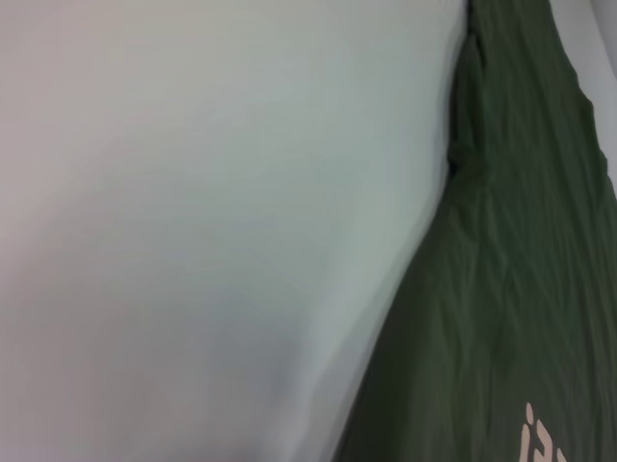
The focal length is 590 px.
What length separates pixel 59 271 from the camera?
0.448ft

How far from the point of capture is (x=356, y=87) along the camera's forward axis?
0.270 meters

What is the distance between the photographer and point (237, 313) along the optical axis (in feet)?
0.594

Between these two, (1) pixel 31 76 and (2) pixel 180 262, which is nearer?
(1) pixel 31 76

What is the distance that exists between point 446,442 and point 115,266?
194mm

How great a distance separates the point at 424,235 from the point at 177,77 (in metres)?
0.165

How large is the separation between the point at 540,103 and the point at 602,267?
0.675ft

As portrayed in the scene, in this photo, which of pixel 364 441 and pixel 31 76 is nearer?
pixel 31 76

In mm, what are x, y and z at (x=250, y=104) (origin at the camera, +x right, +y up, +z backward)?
(-18, 46, -205)

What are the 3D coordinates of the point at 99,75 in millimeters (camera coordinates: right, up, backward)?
(-53, 42, -155)

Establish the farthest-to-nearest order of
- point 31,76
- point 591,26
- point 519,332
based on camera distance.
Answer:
point 591,26 → point 519,332 → point 31,76

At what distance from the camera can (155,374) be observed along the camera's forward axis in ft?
0.502

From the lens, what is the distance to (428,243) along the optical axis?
0.967 ft

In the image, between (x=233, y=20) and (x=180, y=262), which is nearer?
(x=180, y=262)

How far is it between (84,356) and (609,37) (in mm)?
1041

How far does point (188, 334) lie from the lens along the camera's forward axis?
0.164m

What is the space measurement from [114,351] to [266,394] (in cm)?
5.8

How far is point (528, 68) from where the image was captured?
0.530 m

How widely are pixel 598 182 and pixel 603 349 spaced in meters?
0.214

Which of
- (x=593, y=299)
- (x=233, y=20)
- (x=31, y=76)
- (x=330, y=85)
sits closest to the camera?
(x=31, y=76)

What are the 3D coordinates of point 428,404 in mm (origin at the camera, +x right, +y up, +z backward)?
(51, -69, -240)

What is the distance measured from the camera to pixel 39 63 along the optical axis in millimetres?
142

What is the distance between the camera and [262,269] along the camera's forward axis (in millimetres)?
194
